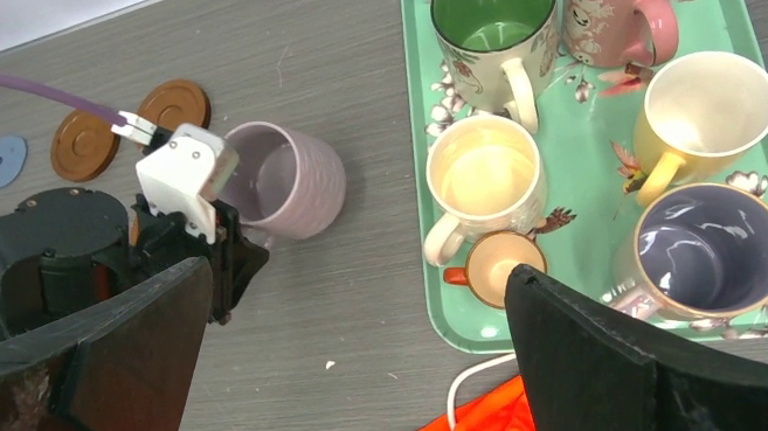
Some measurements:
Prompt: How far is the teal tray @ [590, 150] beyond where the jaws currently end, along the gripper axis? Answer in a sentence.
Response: Depth-wise, along the approach, the teal tray @ [590, 150] lies in front of the fingers by 261mm.

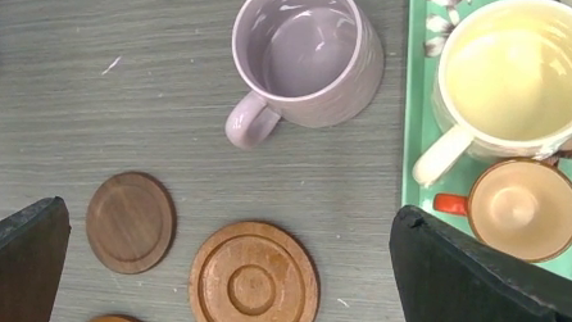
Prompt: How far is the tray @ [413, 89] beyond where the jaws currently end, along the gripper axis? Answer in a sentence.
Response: Depth-wise, along the approach, the tray @ [413, 89] lies in front of the fingers by 218mm.

